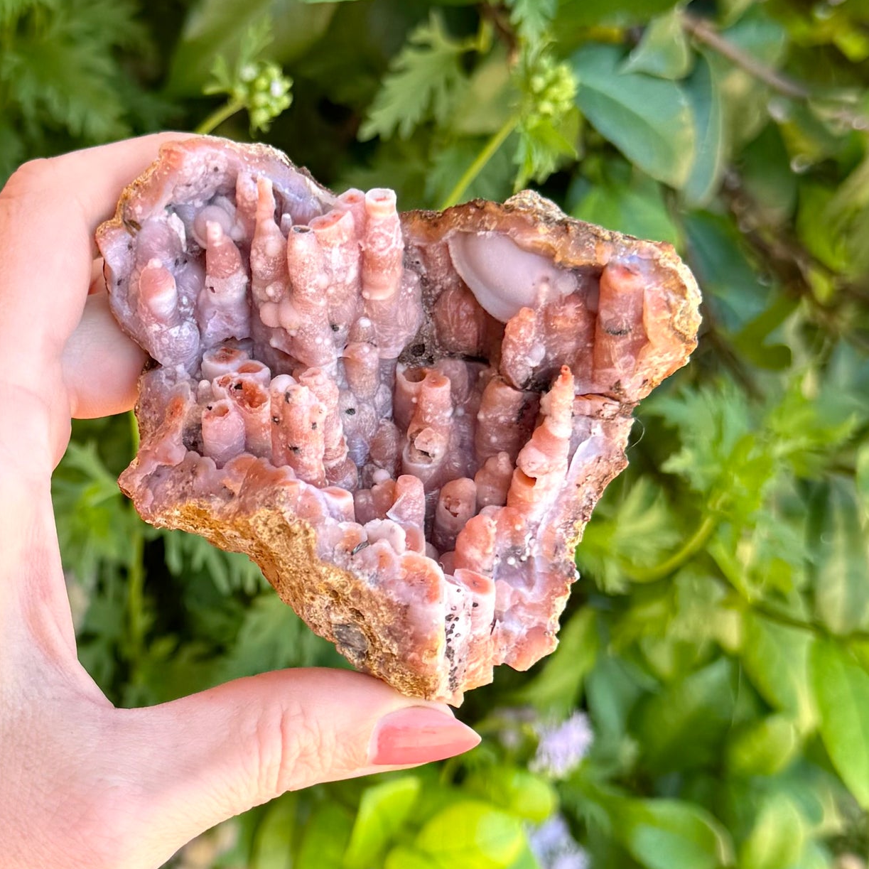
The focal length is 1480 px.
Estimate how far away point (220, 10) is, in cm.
36.0
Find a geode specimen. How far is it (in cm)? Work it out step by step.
Pixel: (386, 396)
Edges: (98, 232), (591, 511)
Size in pixels = sqrt((591 - 98)^2 + (511 - 232)^2) = 566 px
Real size ≈ 10.5 cm
Distance = focal length * real size / size in pixels = 1480 * 10.5 / 566 = 27.5 cm
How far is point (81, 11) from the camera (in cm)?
37.4
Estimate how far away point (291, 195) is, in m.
0.281
